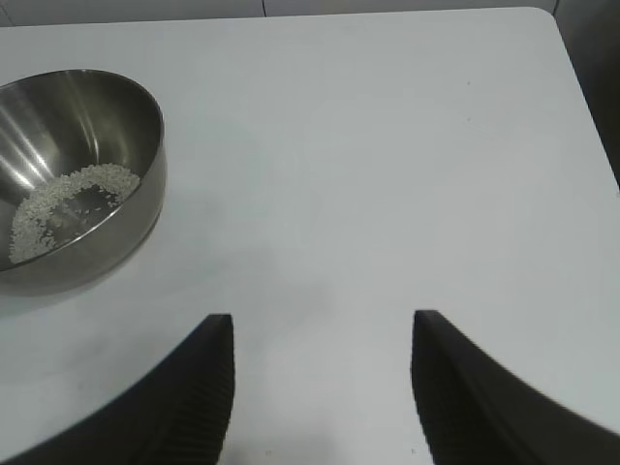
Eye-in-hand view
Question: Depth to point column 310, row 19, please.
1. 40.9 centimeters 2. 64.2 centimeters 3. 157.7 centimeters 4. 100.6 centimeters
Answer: 2

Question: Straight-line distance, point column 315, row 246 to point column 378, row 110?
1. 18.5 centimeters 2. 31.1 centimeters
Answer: 1

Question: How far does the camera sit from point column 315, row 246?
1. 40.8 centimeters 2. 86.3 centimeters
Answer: 1

